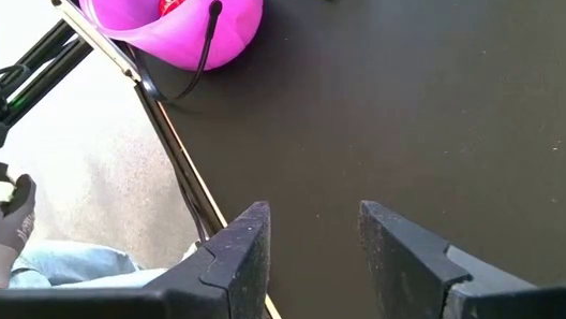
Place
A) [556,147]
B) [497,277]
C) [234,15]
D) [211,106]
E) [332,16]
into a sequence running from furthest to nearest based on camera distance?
[211,106], [332,16], [234,15], [556,147], [497,277]

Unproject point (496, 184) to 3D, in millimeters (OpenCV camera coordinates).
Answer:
(199, 23, 319)

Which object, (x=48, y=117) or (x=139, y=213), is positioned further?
(x=48, y=117)

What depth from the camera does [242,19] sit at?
38.4cm

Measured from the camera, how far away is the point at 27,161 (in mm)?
1751

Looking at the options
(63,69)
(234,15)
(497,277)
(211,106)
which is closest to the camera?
(497,277)

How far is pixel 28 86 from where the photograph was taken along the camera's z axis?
0.543m

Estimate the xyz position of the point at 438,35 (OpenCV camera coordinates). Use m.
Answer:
(0.164, -0.130, 0.360)

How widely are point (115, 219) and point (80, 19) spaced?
1.223 meters

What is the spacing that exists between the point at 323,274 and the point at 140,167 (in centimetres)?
130.7

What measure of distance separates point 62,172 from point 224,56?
1.596 m

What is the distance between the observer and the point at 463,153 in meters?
0.333

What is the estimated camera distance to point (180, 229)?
136.6 cm

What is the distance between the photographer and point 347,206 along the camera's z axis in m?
0.363

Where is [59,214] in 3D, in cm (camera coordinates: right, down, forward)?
(-103.9, 25.4, 161.3)

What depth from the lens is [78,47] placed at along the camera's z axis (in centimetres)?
50.5

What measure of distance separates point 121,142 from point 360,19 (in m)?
1.416

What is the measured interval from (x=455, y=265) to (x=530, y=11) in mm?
380

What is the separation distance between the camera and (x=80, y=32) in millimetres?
453

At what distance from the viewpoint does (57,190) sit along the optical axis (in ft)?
5.392

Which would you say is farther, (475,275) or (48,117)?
(48,117)

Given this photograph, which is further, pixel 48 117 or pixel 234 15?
pixel 48 117

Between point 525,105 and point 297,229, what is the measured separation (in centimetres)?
25.4
